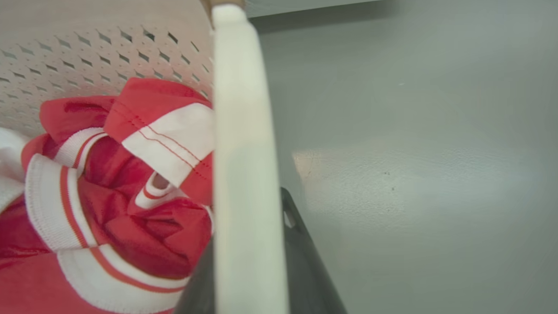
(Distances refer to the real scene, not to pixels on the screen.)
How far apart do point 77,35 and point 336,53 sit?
8.40 inches

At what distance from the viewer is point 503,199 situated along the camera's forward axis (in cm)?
21.9

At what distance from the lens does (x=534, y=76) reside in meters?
0.234

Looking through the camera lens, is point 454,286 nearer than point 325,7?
Yes

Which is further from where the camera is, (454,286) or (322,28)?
(322,28)

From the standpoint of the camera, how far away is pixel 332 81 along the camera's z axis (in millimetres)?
266

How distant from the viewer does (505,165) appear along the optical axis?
22.5 cm

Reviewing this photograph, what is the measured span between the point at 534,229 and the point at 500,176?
51 mm

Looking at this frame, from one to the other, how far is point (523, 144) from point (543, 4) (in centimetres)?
13.3

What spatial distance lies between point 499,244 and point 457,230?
0.035 meters

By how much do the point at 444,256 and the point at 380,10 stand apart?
9.37 inches

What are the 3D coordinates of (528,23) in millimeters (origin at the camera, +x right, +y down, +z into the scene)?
(226, -121, 244)

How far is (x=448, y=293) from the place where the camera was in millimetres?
207

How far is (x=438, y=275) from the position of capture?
211 mm

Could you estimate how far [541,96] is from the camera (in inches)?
9.06

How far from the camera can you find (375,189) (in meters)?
0.237

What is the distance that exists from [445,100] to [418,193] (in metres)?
0.089

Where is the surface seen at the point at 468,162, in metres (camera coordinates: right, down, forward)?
(0.167, 0.005, 0.231)

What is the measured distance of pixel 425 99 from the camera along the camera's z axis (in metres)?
0.248

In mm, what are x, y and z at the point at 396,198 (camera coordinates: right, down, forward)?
(106, 38, 233)
